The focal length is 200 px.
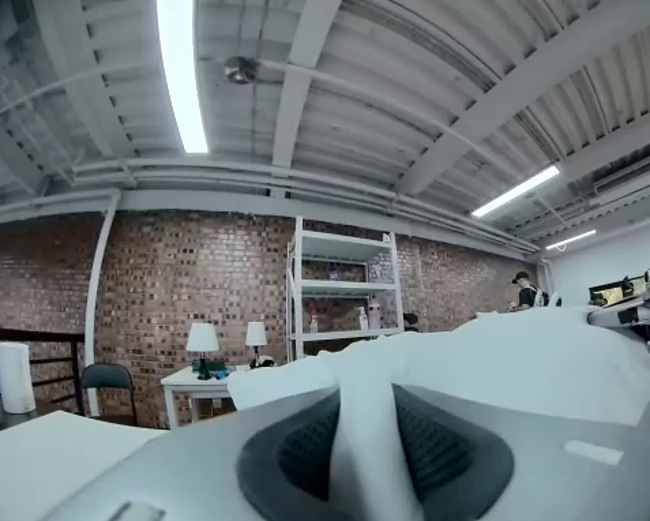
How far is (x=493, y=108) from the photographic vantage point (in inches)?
48.94

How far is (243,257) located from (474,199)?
3.560 m

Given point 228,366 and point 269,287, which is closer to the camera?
point 228,366

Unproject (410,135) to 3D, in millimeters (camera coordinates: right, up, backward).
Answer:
(868, 1384, -1948)

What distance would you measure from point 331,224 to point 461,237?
2467mm

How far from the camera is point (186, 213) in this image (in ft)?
7.210

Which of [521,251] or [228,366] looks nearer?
[228,366]

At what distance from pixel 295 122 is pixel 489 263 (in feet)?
13.585

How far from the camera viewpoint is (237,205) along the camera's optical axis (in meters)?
2.381

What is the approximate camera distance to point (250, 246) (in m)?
2.283

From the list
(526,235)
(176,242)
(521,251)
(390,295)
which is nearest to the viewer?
(176,242)

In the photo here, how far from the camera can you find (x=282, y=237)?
94.87 inches

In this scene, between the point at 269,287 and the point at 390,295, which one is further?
the point at 390,295

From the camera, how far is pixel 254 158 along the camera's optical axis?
2.385m

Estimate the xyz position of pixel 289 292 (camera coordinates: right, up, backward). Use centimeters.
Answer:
(-37.8, -33.2, -217.0)

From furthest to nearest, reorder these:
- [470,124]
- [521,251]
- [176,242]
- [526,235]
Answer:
[521,251], [526,235], [176,242], [470,124]

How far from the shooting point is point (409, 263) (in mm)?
2773

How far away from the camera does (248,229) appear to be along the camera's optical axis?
2336 mm

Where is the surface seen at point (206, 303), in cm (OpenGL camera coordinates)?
(-120.6, -40.4, -197.2)

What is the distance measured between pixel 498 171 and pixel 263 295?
3.393 m

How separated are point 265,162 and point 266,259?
1195 millimetres

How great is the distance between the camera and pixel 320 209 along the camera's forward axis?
105.02 inches

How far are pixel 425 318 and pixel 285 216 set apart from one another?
90.20 inches
